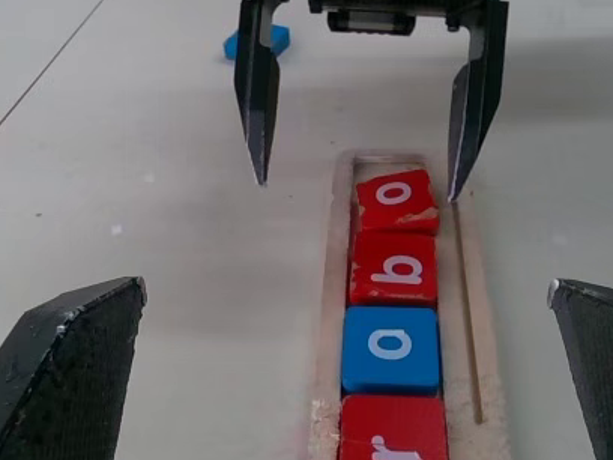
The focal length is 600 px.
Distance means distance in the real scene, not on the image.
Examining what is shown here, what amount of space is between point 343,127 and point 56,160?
14.6 centimetres

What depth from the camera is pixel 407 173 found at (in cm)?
24.9

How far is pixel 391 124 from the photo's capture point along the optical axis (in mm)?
299

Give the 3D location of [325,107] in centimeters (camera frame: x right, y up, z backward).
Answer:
(1.0, 6.4, -31.3)

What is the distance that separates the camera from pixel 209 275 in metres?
0.233

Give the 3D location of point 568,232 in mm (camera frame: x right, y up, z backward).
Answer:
(107, -1, -240)

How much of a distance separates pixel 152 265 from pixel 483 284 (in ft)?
0.426

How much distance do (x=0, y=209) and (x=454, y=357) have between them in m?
0.213

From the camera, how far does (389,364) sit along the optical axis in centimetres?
19.0

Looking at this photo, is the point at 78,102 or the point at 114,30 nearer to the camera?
the point at 78,102

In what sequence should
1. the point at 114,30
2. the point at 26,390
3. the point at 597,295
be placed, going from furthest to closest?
the point at 114,30 → the point at 597,295 → the point at 26,390

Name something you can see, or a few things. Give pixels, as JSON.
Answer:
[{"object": "small blue block", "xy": [280, 39]}]

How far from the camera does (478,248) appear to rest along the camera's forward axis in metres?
0.230

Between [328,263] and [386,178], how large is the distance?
0.155ft

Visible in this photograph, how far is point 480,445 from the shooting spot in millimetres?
172

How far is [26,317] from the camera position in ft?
0.242

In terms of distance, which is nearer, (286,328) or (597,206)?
(286,328)

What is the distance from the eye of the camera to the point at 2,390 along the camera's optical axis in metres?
0.063
